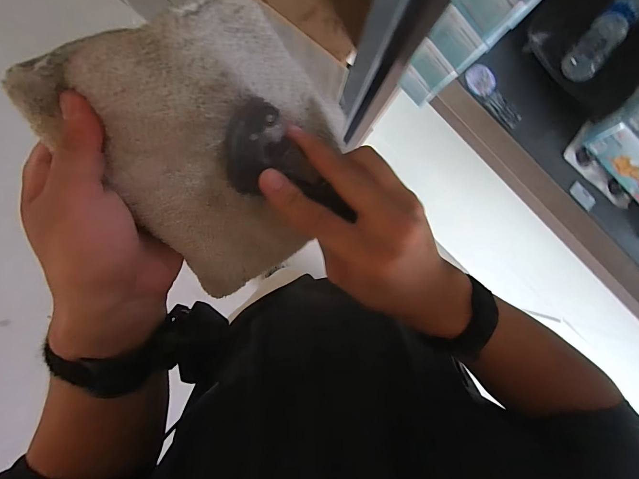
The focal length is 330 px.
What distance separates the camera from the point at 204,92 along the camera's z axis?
0.181 metres

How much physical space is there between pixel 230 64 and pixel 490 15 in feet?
1.282

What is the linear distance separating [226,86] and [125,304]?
0.466 feet

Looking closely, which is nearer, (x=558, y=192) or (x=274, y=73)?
(x=274, y=73)

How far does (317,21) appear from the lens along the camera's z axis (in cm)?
63.0

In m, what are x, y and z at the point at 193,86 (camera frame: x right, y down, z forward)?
(-0.067, -0.083, 0.177)

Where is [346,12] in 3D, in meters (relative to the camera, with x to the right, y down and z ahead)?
(0.054, -0.446, 0.614)

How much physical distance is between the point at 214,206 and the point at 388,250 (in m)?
0.110

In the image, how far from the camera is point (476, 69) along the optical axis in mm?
646

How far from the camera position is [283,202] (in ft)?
0.627

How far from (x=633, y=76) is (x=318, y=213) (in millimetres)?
900

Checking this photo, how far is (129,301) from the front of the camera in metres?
0.209

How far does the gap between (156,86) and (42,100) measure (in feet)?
0.184

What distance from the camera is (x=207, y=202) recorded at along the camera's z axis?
0.204 meters

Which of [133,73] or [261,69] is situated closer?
[133,73]

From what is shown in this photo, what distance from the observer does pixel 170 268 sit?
0.228 meters

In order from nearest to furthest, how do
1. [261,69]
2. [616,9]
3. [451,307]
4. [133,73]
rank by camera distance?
[133,73] → [261,69] → [451,307] → [616,9]

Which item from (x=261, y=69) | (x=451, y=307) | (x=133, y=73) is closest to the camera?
(x=133, y=73)

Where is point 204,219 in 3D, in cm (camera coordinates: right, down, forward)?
(-7.0, -1.3, 20.7)

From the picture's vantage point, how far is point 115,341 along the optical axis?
21.4 centimetres

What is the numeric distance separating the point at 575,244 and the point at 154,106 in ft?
2.891

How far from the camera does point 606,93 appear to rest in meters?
0.671

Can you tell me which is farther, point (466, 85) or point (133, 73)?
point (466, 85)
